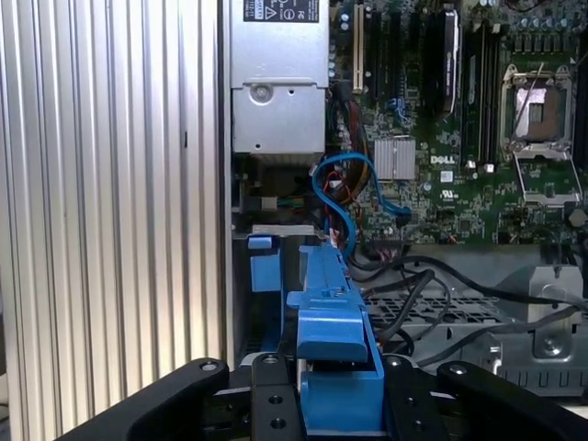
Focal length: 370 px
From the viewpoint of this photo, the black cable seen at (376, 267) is 15.5 in away.
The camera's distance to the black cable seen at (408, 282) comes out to 16.1 in.
